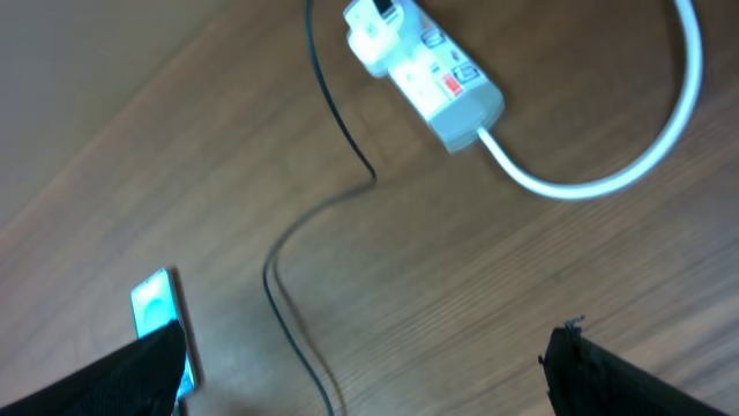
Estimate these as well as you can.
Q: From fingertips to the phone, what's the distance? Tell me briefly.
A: The Euclidean distance from the gripper fingertips to the phone is 17.0 inches.
